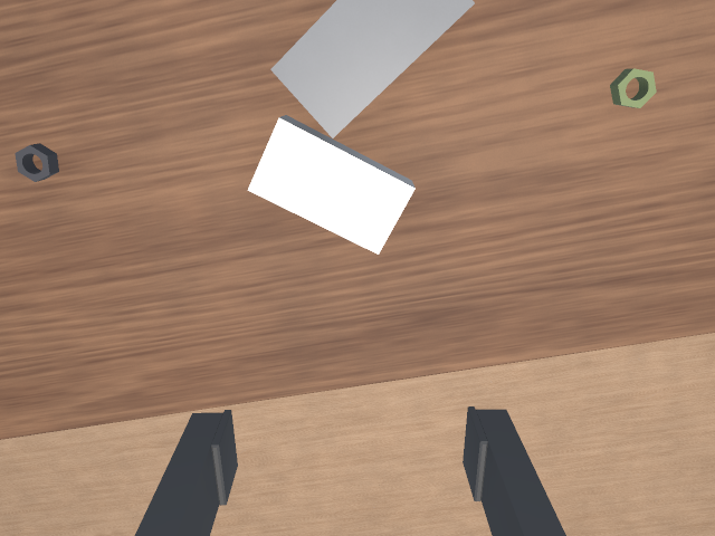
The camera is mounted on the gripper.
What's the z-distance of the nut located at (642, 92) from the camera in cm? Answer in a sentence.
From the viewpoint of this photo, the nut located at (642, 92) is 27.8 cm away.
So how far away from us is point (464, 340) in this picture in cm? Answer in a sentence.
Looking through the camera, point (464, 340) is about 34.3 cm away.
What is the distance between the camera and point (361, 208) in cm? Answer in a sentence.
The z-distance from the camera to point (361, 208) is 28.6 cm.
does the camera sit more than 59 cm from the block located at (331, 184)
Write 1 for yes and 0 for no.
0
How far is the block located at (331, 184) to point (361, 208) in cm? Answer in a sentence.
The block located at (331, 184) and point (361, 208) sit about 2.2 cm from each other.
depth from camera for point (454, 489)
Give it in cm. Answer in a sentence.
The depth at point (454, 489) is 118.1 cm.
How far into the scene is point (205, 118), counting from the camera in cm? Answer in a sentence.
In camera coordinates, point (205, 118) has a depth of 29.4 cm.
Can you tell if point (245, 465) is more than 91 cm away from the camera? Write 1 for yes and 0 for no.
1
